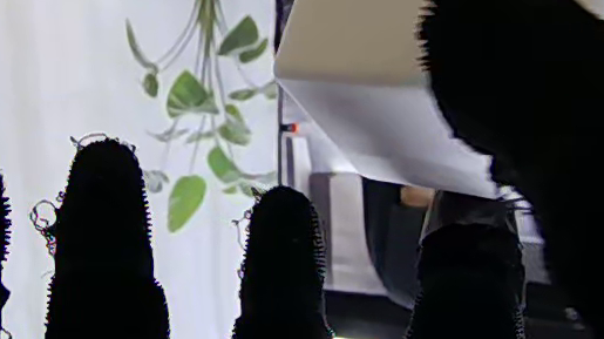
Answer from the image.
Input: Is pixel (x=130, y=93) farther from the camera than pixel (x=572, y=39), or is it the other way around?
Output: pixel (x=130, y=93)
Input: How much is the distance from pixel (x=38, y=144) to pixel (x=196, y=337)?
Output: 459 millimetres
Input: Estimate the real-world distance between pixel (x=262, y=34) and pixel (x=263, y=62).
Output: 51 millimetres
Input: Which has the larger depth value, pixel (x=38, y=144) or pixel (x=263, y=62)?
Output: pixel (x=263, y=62)
